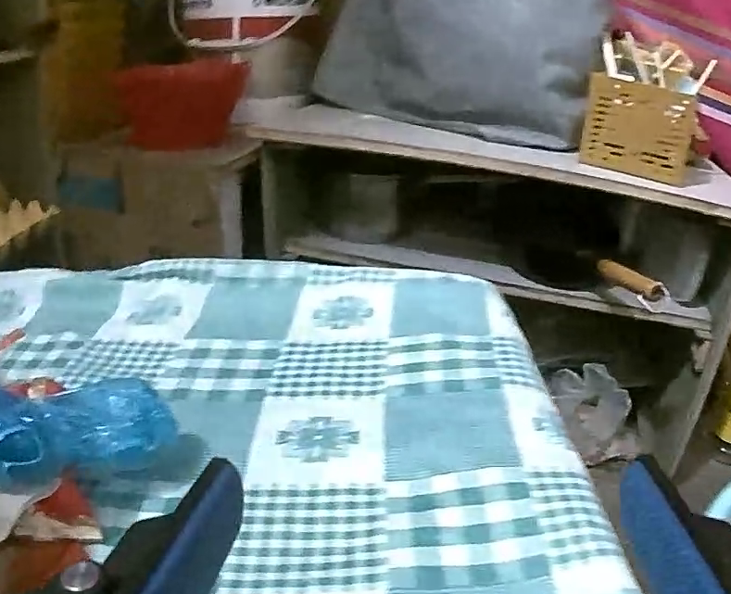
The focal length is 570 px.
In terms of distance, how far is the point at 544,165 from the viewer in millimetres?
717

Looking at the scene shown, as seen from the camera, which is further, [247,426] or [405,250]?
[405,250]

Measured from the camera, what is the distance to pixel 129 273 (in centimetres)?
48.7

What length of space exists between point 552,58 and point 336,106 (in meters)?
0.419

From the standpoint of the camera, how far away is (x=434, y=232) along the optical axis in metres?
0.991

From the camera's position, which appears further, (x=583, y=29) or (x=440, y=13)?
(x=440, y=13)

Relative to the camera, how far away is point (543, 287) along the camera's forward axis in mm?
821

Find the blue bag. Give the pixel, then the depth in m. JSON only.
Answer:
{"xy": [47, 429], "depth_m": 0.238}

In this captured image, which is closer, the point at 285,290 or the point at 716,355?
the point at 285,290

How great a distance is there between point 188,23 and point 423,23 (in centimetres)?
46.2

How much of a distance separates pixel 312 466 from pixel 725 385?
991 millimetres

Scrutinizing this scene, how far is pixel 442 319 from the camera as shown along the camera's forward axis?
461 millimetres

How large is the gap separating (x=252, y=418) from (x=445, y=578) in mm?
162

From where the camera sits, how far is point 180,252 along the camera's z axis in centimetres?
79.0

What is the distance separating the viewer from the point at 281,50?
96.3 centimetres

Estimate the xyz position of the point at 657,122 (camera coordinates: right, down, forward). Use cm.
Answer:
(39.0, -24.0, 67.5)

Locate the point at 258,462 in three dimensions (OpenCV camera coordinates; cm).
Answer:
(-6.3, 9.5, 31.7)

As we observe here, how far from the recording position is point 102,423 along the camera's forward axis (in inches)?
10.44
